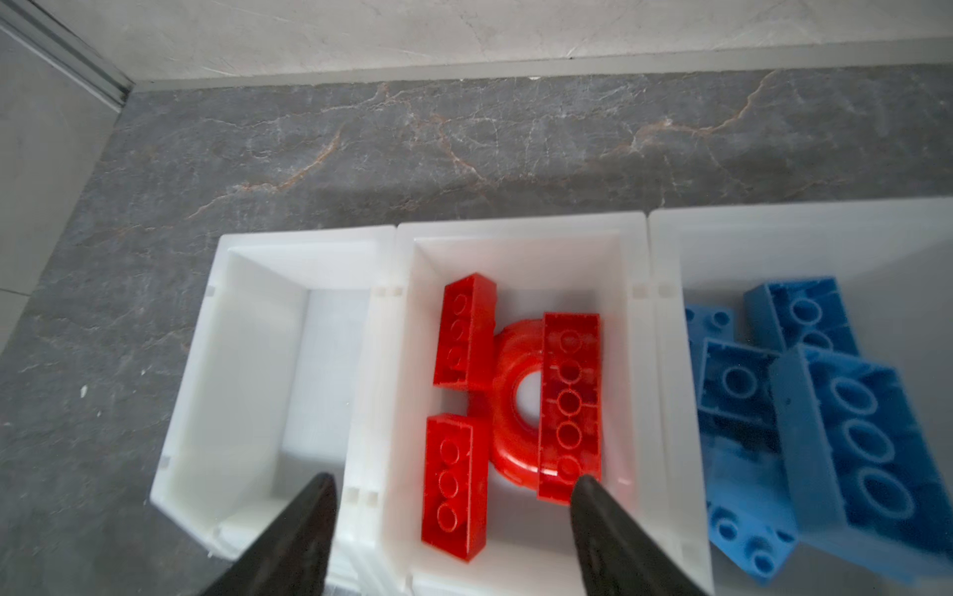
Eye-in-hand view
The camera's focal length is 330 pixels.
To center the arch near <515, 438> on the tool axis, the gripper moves 3.6cm to the right and 6.8cm down.
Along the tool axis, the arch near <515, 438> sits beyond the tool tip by 7.6cm.
